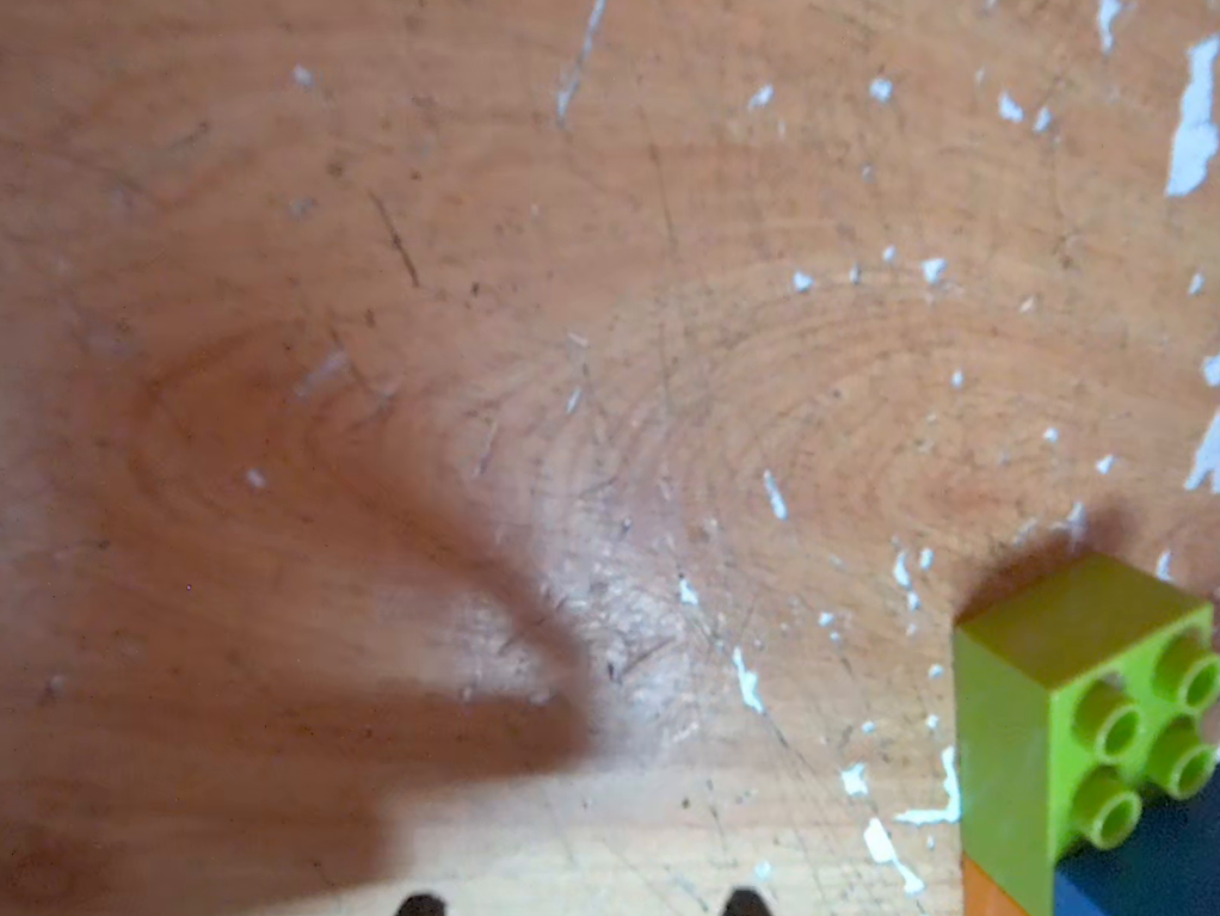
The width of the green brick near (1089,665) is 5.1 centimetres.
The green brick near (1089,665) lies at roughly 11.8 centimetres from the camera.
